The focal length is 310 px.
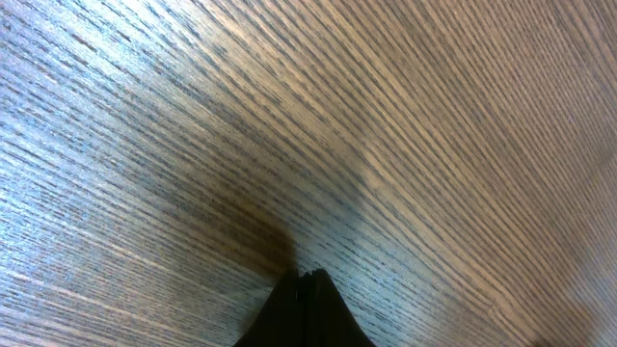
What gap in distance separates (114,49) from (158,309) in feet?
0.235

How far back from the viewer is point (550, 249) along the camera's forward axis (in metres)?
0.146

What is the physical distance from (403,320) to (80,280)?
0.112 m

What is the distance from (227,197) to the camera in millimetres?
90

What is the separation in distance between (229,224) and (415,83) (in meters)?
0.073

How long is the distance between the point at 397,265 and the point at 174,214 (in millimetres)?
80

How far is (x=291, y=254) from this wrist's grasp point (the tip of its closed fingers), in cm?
1.1

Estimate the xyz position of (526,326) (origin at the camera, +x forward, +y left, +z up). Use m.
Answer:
(0.155, -0.109, -0.076)

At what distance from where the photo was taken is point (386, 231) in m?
0.112

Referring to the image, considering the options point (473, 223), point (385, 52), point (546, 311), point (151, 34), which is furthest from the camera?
point (546, 311)

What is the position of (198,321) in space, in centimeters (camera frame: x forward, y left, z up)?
(9.6, 3.4, -4.5)

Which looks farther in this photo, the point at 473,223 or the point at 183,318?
the point at 473,223

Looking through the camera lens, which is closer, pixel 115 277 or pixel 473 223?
pixel 115 277

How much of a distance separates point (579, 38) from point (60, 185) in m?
0.180

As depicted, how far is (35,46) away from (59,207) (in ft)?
0.123

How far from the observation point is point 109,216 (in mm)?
81

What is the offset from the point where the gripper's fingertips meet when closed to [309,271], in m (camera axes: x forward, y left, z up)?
(0.010, -0.001, 0.001)

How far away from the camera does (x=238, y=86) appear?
0.275ft

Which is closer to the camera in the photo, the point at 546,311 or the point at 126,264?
the point at 126,264

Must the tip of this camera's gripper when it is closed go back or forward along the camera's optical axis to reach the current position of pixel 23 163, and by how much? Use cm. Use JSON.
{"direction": "back", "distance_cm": 2.3}

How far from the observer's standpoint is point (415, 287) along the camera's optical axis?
12.3 centimetres

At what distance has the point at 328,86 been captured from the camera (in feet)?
0.303

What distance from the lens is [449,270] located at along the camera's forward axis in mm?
127

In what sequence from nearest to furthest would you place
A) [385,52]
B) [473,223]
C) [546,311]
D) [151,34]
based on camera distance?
[151,34] → [385,52] → [473,223] → [546,311]

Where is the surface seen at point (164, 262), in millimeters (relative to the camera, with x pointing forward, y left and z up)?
(88, 41, -25)

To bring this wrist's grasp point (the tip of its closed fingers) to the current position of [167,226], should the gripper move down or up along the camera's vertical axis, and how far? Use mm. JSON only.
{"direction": "up", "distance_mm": 19}

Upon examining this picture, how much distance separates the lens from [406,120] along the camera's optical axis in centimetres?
10.4
